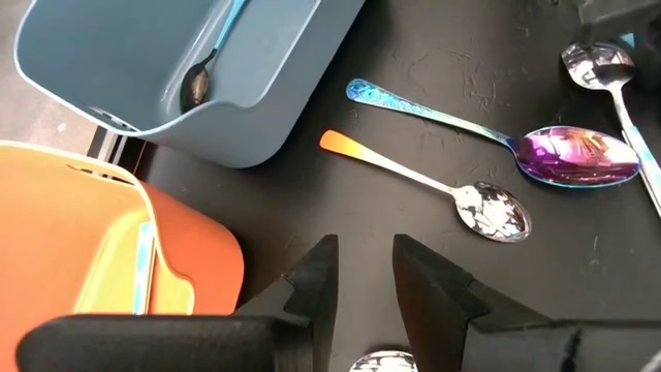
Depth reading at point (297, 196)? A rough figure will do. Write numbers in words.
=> Two hundred seventy-eight millimetres.
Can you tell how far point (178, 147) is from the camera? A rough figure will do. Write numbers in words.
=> Two hundred fifteen millimetres.
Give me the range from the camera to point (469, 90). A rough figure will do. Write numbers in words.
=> Two hundred sixty-two millimetres.
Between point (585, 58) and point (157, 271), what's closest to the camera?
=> Point (585, 58).
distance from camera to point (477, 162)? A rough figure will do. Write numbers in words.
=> Two hundred forty-six millimetres.
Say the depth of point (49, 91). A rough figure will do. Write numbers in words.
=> Two hundred twenty-one millimetres.
